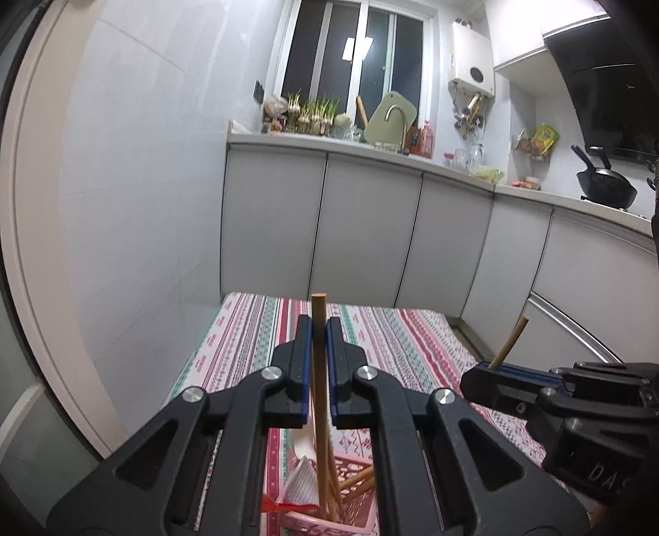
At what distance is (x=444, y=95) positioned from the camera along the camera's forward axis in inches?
42.02

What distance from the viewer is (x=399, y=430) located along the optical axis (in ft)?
0.17

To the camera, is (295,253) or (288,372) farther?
(295,253)

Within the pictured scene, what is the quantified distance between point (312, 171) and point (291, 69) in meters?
0.89

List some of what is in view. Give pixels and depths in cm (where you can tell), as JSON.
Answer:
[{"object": "wooden chopstick", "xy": [318, 358]}, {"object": "pink slotted basket", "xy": [350, 470], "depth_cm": 23.1}]

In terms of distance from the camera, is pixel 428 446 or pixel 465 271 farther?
pixel 465 271

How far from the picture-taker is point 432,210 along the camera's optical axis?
945 mm

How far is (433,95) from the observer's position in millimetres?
1089

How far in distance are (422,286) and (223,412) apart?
109.6cm

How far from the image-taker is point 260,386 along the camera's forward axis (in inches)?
2.72

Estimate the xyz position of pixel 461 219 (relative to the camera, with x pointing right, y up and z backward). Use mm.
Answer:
(603, 193, -956)

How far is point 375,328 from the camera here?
0.57 metres

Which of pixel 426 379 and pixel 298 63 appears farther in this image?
pixel 298 63

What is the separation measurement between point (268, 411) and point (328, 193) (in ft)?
3.03

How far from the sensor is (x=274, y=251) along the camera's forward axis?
1010 mm

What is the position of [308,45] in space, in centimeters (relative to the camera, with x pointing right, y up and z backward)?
(-7.2, 135.2, -113.9)

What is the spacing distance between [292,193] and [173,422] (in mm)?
940

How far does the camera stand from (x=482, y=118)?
1020mm
